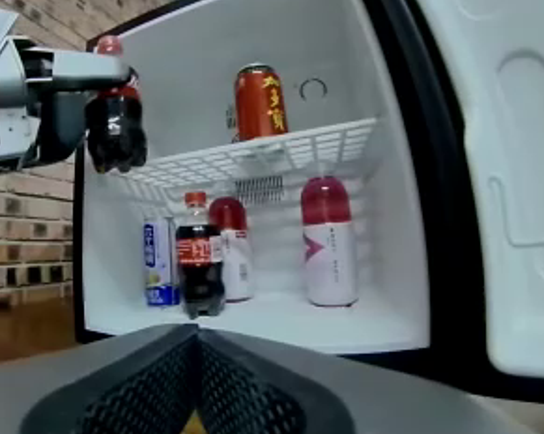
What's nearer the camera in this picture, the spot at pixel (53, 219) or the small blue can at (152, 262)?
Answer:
small blue can at (152, 262)
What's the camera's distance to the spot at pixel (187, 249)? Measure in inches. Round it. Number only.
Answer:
13
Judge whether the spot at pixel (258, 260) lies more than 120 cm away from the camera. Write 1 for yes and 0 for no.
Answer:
0
